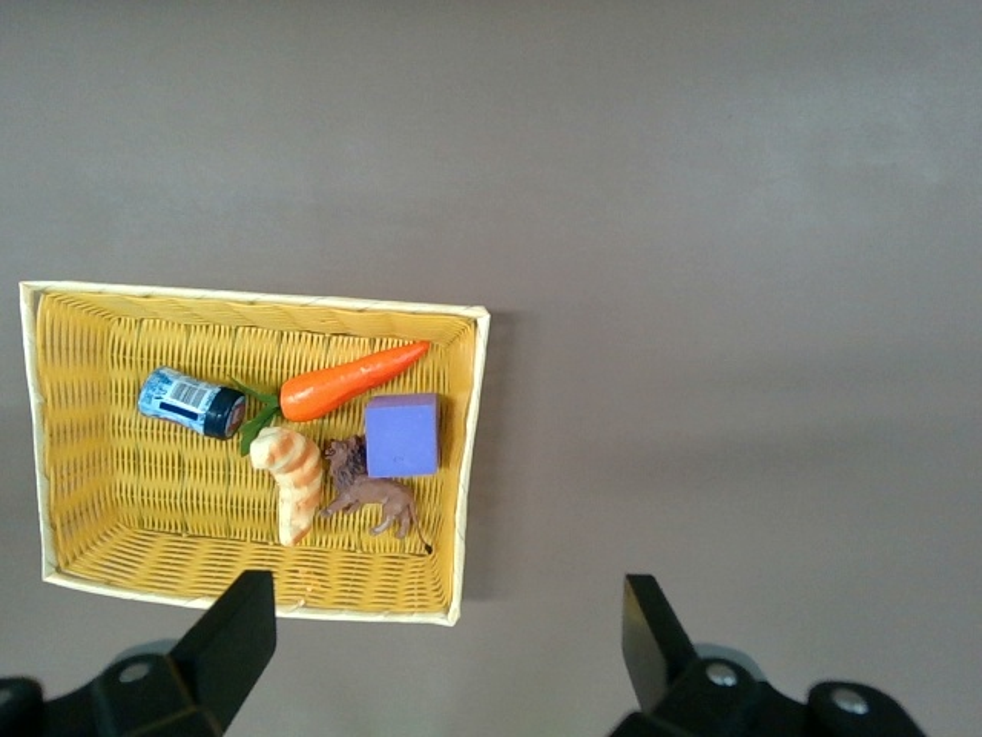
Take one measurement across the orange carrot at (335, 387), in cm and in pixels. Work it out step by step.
Physical size ≈ 12.8 cm
Opposite edges: (282, 405), (418, 360)
Size in the image = √((418 - 282)² + (405 - 360)²) = 143 px
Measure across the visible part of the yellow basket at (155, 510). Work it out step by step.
Physical size ≈ 38.2 cm
Opposite edges: (35, 440), (469, 467)
Size in the image = √((469 - 35)² + (467 - 440)²) = 435 px
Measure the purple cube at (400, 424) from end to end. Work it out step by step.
Physical size ≈ 7.1 cm
Opposite edges: (400, 395), (402, 477)
Size in the image = √((402 - 400)² + (477 - 395)²) = 82 px
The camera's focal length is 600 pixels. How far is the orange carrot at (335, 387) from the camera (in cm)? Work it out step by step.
Distance = focal length × physical size / size in the image = 600 × 12.8 / 143 = 53.7 cm
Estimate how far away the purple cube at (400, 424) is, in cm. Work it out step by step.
Distance = focal length × physical size / size in the image = 600 × 7.1 / 82 = 52.0 cm
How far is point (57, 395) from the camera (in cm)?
52.3
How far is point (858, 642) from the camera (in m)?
0.609
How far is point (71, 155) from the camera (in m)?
0.533
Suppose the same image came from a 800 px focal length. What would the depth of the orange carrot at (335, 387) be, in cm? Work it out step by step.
Distance = focal length × physical size / size in the image = 800 × 12.8 / 143 = 71.6 cm
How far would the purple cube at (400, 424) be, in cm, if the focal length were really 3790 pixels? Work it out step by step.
Distance = focal length × physical size / size in the image = 3790 × 7.1 / 82 = 328.2 cm
